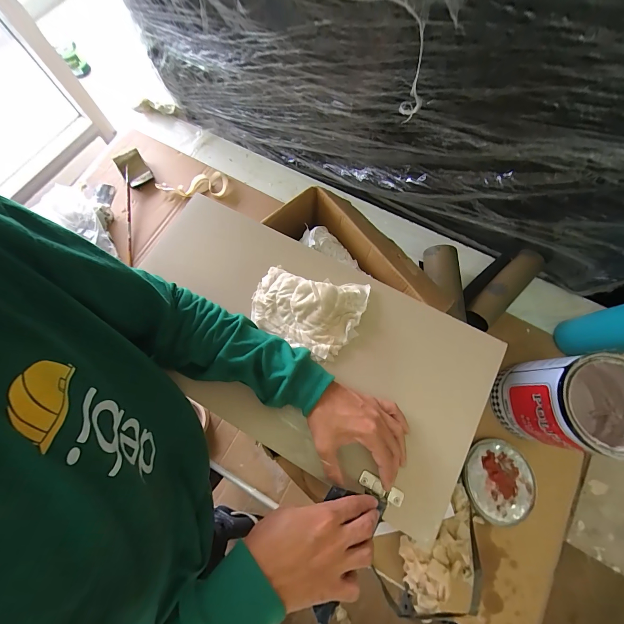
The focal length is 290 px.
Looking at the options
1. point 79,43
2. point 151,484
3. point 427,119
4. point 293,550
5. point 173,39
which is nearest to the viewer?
point 293,550

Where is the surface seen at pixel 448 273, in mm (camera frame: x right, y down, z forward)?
(309, -86, 659)

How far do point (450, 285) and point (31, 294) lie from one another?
666mm

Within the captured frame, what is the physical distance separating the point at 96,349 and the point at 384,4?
0.584 m

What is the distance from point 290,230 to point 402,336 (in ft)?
1.016

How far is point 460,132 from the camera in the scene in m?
0.509

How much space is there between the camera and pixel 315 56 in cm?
53.1

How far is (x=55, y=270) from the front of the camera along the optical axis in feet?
0.701

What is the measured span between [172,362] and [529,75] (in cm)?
63.6

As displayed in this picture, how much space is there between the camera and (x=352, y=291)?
473 mm

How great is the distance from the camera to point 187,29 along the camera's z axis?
619 mm

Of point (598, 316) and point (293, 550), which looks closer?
point (293, 550)

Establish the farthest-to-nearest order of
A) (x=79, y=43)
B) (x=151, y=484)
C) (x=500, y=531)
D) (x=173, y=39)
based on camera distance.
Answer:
(x=79, y=43) → (x=173, y=39) → (x=500, y=531) → (x=151, y=484)

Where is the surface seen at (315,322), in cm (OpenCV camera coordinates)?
(0.5, 1.6, 45.2)

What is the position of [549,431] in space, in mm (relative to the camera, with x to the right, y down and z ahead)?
(414, 207, 507)

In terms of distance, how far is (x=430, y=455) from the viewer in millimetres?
406

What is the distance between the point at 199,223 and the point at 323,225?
0.837 feet

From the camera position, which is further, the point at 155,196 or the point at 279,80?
the point at 155,196

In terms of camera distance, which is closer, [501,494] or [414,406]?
[414,406]

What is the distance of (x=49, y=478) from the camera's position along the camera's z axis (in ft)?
0.705

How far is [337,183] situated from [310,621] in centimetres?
168.1

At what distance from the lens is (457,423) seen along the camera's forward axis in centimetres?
40.7

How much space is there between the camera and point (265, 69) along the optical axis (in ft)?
1.957
